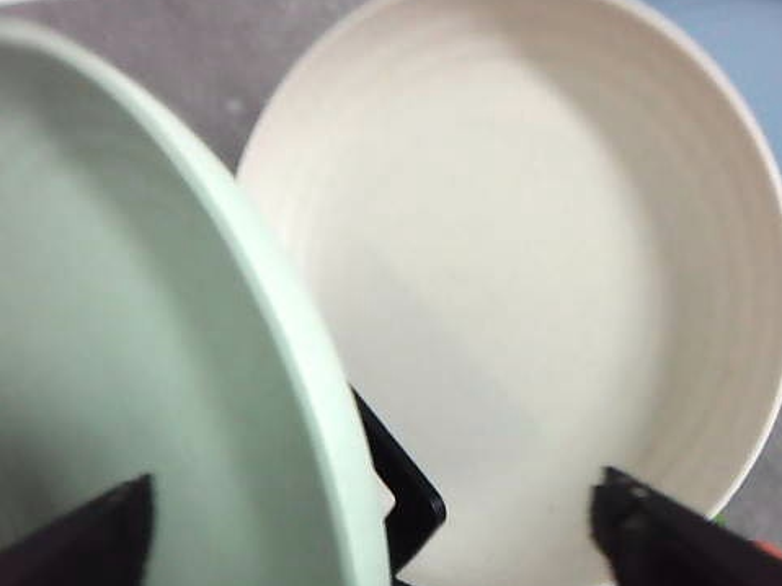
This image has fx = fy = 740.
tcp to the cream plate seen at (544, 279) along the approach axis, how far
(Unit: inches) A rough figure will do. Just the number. 5
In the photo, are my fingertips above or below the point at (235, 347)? below
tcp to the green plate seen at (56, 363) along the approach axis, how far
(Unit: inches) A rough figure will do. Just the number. 3
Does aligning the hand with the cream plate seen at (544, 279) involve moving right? yep
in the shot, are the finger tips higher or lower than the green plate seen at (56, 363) lower
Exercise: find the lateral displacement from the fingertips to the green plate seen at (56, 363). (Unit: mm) left by 85
